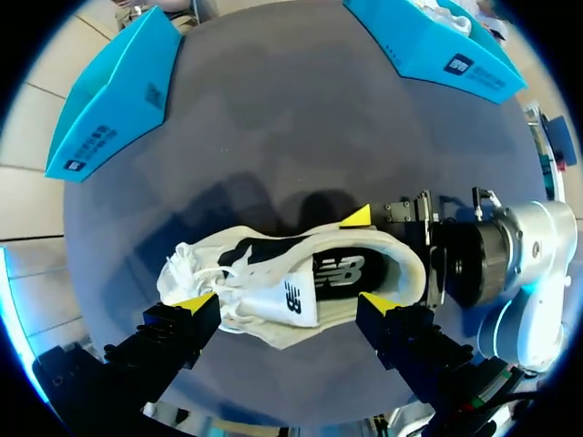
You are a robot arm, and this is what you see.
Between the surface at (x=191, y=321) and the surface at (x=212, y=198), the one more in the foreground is the surface at (x=191, y=321).
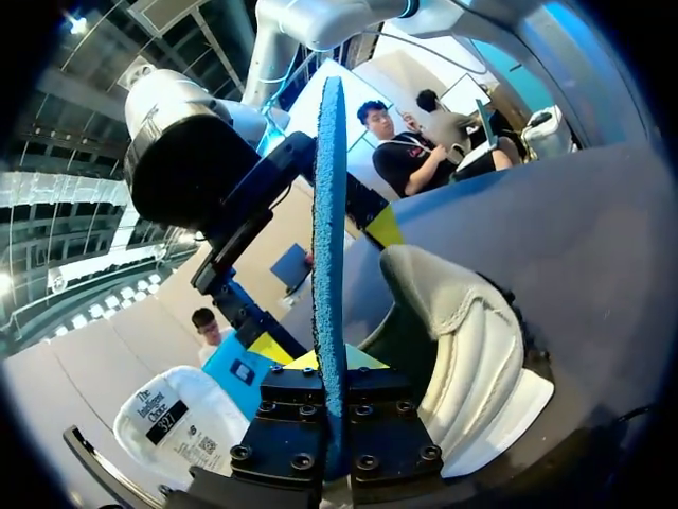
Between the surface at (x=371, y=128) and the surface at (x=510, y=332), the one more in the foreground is the surface at (x=510, y=332).
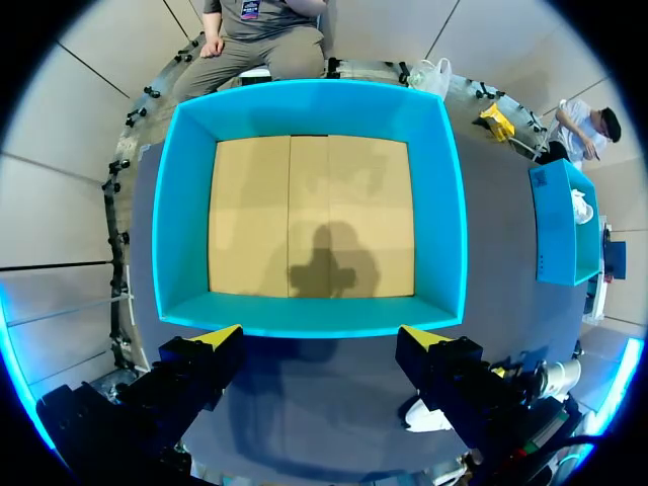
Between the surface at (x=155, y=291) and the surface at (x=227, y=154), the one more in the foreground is the surface at (x=155, y=291).
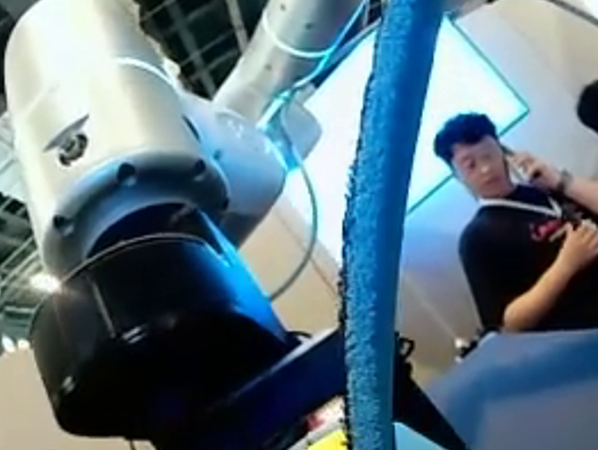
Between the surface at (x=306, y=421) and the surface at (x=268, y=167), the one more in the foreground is the surface at (x=306, y=421).
